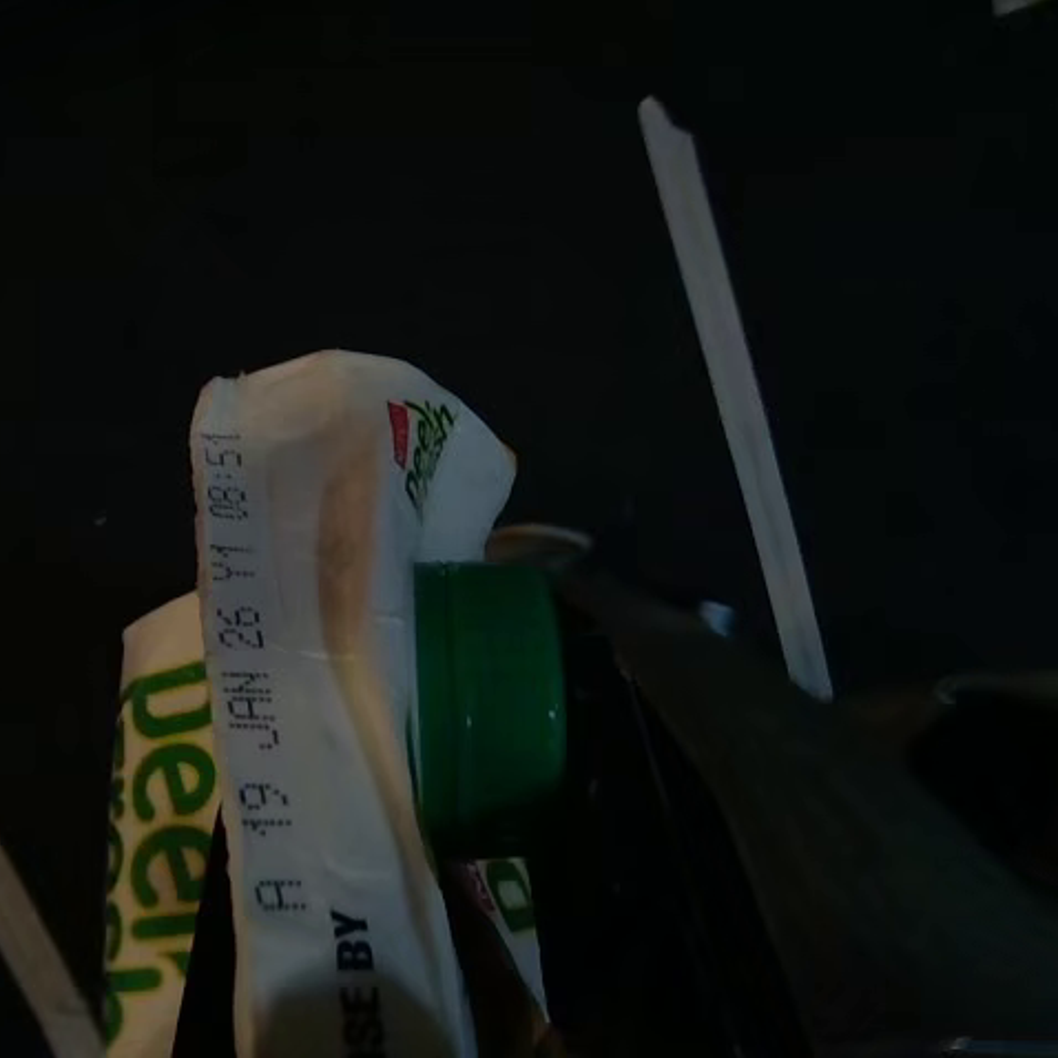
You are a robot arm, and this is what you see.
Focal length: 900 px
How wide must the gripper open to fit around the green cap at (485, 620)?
roughly 1.3 centimetres

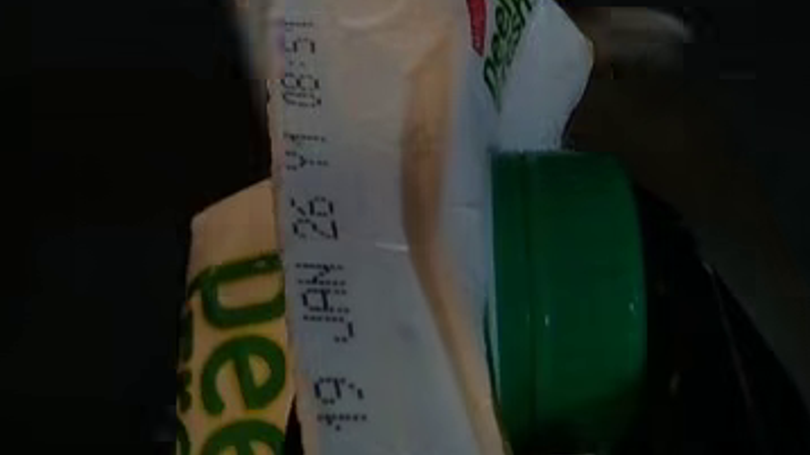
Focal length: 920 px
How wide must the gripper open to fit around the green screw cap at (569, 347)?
roughly 1.2 centimetres

